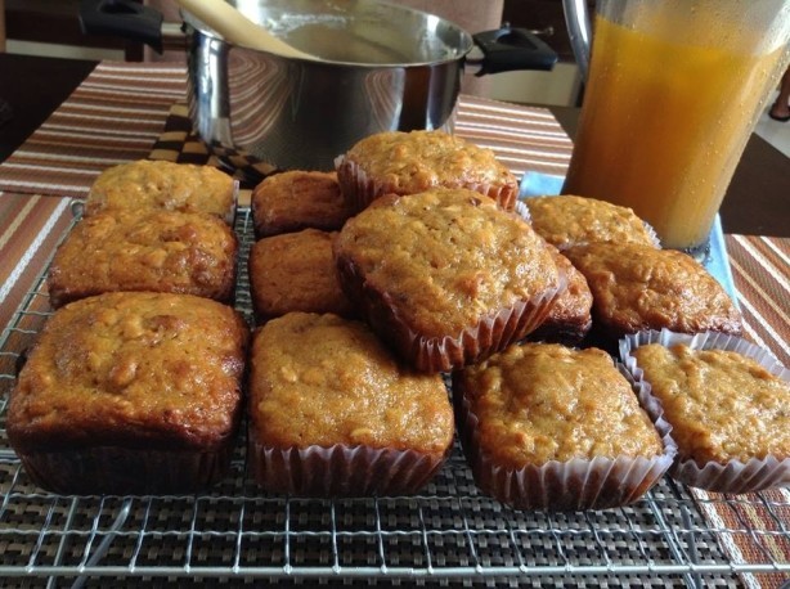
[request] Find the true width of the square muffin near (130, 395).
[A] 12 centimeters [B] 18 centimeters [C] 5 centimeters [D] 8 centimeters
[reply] D
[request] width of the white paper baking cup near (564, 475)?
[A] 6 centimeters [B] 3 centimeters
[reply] A
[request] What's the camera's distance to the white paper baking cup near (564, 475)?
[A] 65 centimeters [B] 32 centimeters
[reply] B
